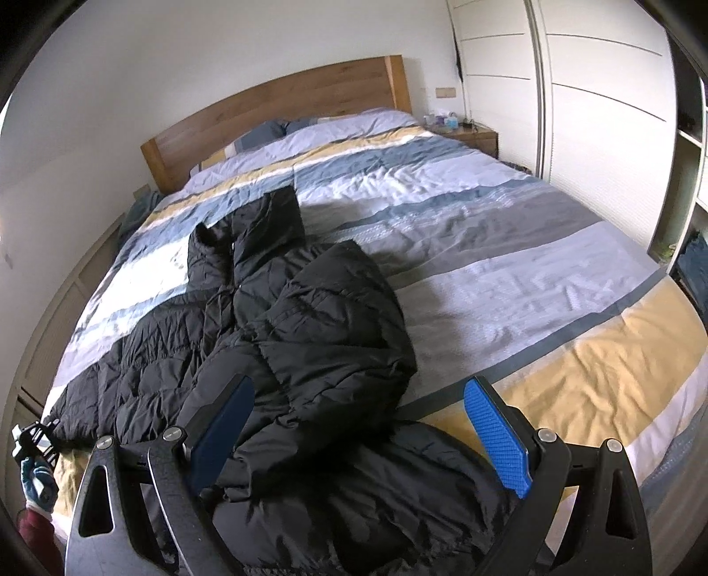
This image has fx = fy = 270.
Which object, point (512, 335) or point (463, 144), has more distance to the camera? point (463, 144)
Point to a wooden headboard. (283, 111)
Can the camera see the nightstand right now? yes
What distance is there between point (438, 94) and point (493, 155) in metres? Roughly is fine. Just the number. 0.61
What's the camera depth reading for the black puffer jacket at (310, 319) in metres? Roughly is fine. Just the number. 0.28
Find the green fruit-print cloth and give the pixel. not visible
